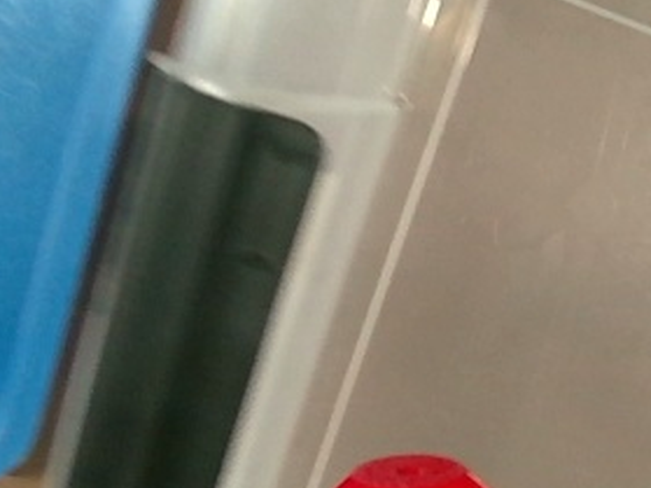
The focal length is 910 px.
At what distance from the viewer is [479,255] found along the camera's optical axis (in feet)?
1.12

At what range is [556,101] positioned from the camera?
1.080 feet

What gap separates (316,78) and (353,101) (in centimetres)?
5.3

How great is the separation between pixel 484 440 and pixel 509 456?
0.01m

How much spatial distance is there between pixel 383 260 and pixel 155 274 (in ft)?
0.57

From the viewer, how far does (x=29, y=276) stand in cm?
37.2

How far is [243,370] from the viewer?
0.19 m

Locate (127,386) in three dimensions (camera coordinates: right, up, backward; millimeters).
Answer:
(-39, -29, -187)

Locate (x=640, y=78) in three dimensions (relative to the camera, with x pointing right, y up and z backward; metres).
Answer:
(0.113, 0.060, -0.322)

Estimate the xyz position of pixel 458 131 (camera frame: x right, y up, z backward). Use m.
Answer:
(0.049, 0.041, -0.337)

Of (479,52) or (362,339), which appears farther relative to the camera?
(362,339)

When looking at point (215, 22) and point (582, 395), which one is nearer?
point (215, 22)

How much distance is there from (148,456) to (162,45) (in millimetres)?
184

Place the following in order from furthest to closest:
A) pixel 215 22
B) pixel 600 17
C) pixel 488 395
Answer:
pixel 488 395
pixel 600 17
pixel 215 22

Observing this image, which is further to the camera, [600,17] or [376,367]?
[376,367]

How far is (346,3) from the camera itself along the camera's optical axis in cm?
24.0

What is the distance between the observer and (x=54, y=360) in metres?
0.35

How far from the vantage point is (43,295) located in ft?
1.13

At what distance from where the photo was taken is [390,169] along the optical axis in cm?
34.4

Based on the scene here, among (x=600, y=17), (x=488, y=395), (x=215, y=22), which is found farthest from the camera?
(x=488, y=395)

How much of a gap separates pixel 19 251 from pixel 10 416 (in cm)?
6.4

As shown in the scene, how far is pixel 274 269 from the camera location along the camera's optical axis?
18.7cm

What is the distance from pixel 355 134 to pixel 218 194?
14.3 centimetres
